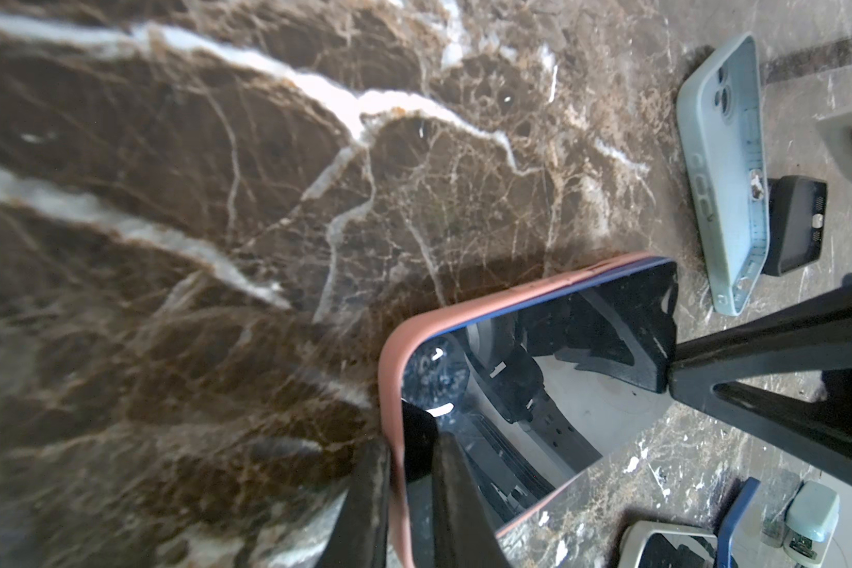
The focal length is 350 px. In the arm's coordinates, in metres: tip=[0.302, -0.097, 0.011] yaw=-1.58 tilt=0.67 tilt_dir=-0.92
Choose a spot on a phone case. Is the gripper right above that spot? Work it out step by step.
Phone case: pixel (393, 357)
Spot straight below the gripper: (406, 458)
Gap right in the picture: about -0.004 m
Gap up in the picture: about 0.027 m
Picture right, in the arm's axes = (cos(yaw), sin(yaw)) = (cos(-1.58), sin(-1.58)) = (-0.009, -1.000)
Picture up, in the arm's axes = (-sin(yaw), cos(yaw)) = (1.000, -0.009)
Move = gap right * picture right + gap up * picture up = -0.004 * (-0.009, -1.000) + 0.027 * (1.000, -0.009) = (0.027, 0.004) m
Target = tip + move = (0.302, -0.097) + (0.027, 0.004) = (0.329, -0.093) m
Distance to move = sqrt(0.027^2 + 0.004^2) = 0.027 m
Lined up (within 0.02 m)? 0.027 >= 0.02, so no
